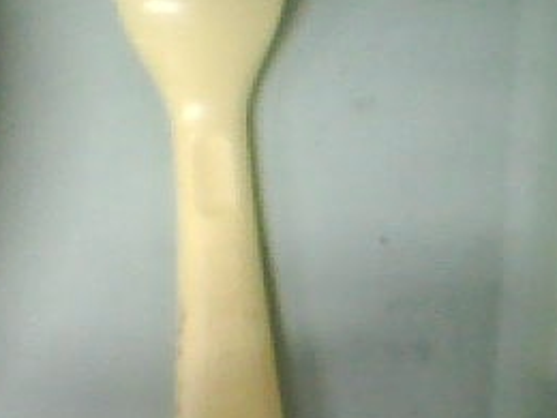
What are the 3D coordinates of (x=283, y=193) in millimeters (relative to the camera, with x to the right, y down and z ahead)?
(1, -2, 170)

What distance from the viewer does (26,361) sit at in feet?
0.561

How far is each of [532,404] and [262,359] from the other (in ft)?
0.139

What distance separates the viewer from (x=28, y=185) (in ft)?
0.560

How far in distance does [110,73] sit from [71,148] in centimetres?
1.3

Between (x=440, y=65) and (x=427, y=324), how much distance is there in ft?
0.133

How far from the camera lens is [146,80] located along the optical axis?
170mm

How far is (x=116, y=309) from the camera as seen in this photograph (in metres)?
0.171

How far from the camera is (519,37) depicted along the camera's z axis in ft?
0.552

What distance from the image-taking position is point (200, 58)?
0.164 m

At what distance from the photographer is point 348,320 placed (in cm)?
17.0

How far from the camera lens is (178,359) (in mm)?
168

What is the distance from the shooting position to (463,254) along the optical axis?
16.9 cm

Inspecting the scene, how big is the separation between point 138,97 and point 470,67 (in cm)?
5.2

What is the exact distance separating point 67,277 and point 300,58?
51mm

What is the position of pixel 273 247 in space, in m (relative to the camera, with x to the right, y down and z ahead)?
(-0.001, 0.006, 0.170)

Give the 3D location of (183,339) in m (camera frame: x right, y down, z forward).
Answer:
(-0.015, 0.021, 0.168)

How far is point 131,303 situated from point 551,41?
7.6cm
